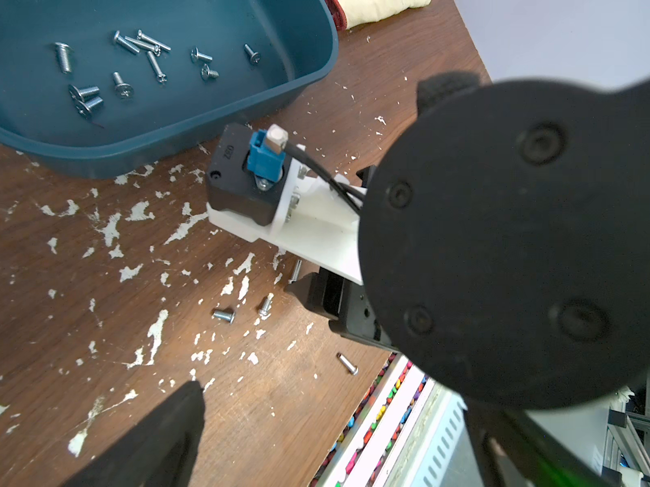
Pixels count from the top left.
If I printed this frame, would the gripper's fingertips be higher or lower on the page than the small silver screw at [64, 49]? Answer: The gripper's fingertips are lower in the frame.
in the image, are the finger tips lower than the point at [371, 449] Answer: No.
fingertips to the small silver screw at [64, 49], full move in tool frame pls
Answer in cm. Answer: The fingertips will meet the small silver screw at [64, 49] after a gripper-frame move of 18.0 cm to the left, 11.2 cm up and 15.6 cm forward.
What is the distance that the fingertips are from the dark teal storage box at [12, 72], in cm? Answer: Distance is 26.0 cm.
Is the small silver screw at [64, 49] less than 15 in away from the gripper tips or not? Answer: Yes.
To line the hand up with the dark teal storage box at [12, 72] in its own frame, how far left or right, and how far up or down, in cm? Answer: Move the gripper 19.9 cm to the left and 9.9 cm up.
